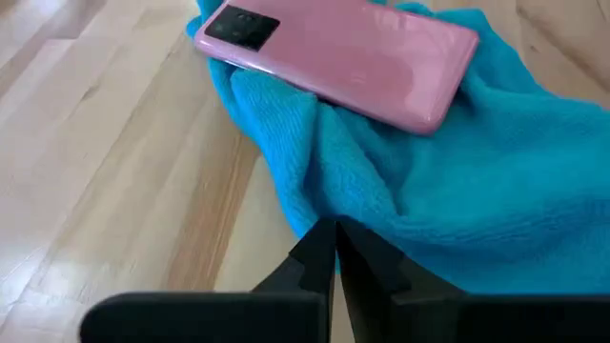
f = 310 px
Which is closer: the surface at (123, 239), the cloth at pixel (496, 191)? The cloth at pixel (496, 191).
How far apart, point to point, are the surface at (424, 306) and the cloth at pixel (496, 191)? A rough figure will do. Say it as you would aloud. Ten centimetres.
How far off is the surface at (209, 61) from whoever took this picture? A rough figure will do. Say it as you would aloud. Twenty centimetres.
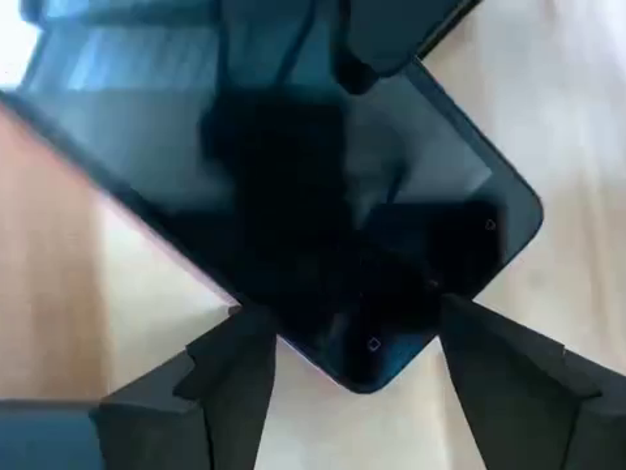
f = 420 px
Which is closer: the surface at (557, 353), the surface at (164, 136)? The surface at (557, 353).
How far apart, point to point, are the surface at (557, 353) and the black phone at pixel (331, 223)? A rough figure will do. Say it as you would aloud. Six centimetres.
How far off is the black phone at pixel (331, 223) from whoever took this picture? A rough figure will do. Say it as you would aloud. Ten centimetres.
